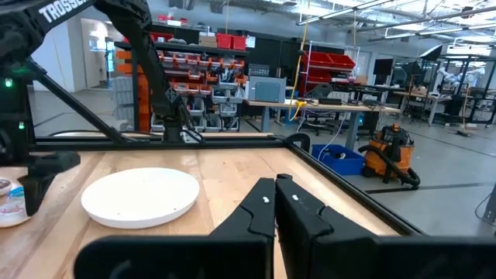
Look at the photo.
Tell me the up/down offset of the white plate at [136, 198] relative to the end effector's line of sight in the wrist image.
Answer: 7.9 inches down
How far must the arm move sideways so the gripper is aligned with the white plate at [136, 198]?
Answer: 8.5 inches left
I want to know how far the white plate at [136, 198] is from the camera.
Answer: about 17.7 inches
